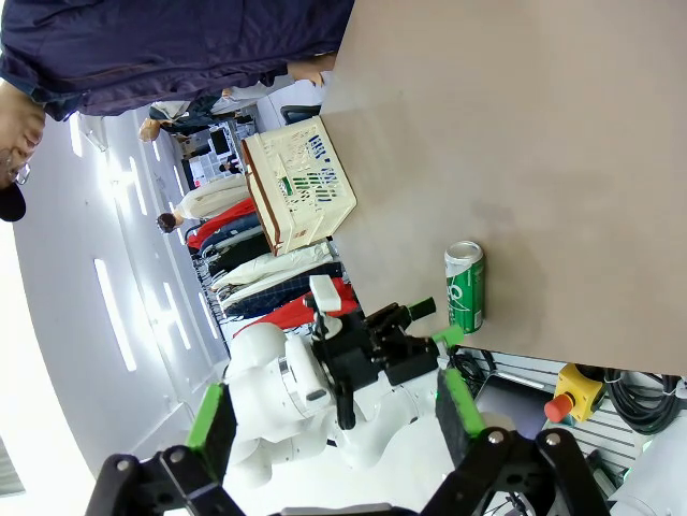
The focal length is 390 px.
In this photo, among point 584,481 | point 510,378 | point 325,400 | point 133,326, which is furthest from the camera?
point 133,326

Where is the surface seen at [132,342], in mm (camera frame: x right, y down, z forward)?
(-2162, 784, 3490)

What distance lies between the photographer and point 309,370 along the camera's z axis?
0.408 m

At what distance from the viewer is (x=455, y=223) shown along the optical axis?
0.539 meters

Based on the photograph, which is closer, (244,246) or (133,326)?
(244,246)

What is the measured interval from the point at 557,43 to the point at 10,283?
8.969ft

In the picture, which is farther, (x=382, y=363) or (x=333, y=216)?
(x=333, y=216)

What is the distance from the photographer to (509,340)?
50.9cm

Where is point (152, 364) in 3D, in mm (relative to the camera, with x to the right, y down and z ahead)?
(-2143, 1114, 3873)

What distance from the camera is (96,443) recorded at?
77.60 inches

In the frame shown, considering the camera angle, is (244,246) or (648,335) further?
(244,246)

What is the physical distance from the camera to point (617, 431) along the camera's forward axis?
0.477 metres

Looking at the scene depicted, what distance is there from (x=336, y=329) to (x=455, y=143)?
276mm

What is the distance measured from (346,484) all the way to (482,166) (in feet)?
6.266

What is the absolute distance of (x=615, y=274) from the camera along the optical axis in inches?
11.47

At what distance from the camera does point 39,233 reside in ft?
7.130

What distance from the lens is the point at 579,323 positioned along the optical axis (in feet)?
1.180

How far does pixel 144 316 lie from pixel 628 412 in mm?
4723

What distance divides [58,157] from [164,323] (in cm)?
267.7

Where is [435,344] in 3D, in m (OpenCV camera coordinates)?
(0.105, 0.090, 0.425)

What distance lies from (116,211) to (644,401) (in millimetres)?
5218

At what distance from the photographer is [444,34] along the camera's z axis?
1.247ft

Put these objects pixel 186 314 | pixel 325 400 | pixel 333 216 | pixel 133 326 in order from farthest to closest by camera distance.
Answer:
1. pixel 186 314
2. pixel 133 326
3. pixel 333 216
4. pixel 325 400
